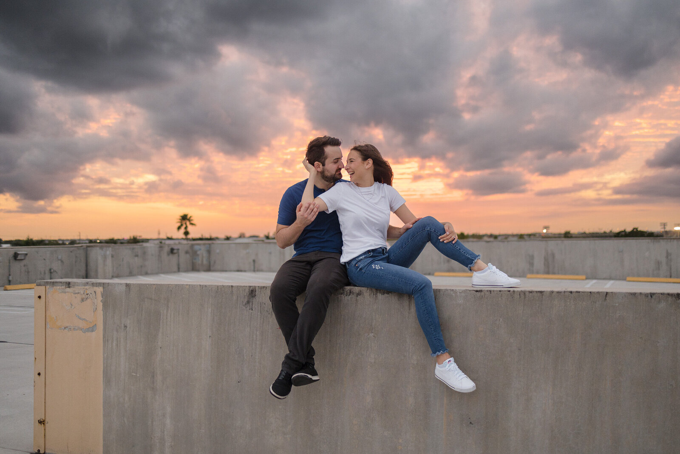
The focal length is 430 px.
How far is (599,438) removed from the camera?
97.1 inches

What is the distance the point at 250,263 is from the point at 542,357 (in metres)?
20.2

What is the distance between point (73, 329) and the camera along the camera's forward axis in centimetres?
324

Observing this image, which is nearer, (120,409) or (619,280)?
(120,409)

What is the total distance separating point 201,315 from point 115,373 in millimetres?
835

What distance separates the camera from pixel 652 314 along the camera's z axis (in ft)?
7.86

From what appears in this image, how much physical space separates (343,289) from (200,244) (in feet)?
68.2

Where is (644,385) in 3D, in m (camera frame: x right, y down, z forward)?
(1.70, 0.88, 2.40)

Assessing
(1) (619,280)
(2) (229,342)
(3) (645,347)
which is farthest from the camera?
(1) (619,280)

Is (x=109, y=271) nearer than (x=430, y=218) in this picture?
No

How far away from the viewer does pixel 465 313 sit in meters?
2.62

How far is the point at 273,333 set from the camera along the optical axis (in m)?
2.90

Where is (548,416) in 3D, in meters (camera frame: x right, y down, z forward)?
(1.22, 1.11, 2.53)

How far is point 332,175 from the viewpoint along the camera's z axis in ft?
10.7

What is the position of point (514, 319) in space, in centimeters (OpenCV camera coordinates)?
(104, 55, 257)

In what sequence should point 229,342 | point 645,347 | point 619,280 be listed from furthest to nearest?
point 619,280 → point 229,342 → point 645,347

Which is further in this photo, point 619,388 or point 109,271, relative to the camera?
point 109,271

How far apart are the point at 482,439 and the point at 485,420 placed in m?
0.11

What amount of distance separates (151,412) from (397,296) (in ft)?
6.45

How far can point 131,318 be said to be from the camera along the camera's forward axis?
10.3 feet

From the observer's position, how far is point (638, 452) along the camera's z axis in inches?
95.2

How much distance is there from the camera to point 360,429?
9.06 feet

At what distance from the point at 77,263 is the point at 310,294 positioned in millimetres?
18252
